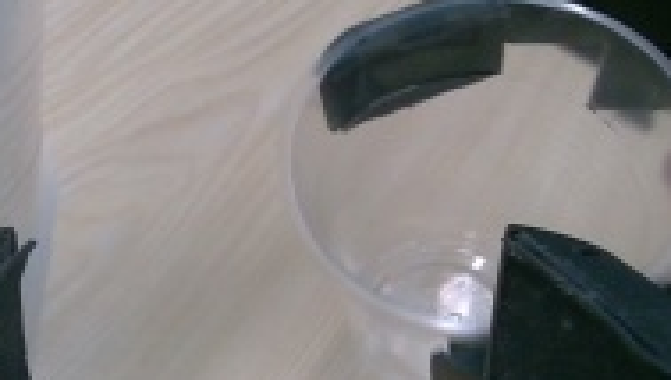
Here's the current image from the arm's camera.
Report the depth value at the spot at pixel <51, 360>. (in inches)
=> 8.5 in, roughly.
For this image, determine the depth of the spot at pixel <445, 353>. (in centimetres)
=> Around 12.9 cm.
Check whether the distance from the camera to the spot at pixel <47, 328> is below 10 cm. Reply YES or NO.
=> NO
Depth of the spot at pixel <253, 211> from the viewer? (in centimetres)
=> Looks like 29.3 cm.
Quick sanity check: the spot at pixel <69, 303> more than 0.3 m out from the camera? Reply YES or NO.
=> NO
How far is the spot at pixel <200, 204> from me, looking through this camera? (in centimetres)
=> Close to 28.5 cm.
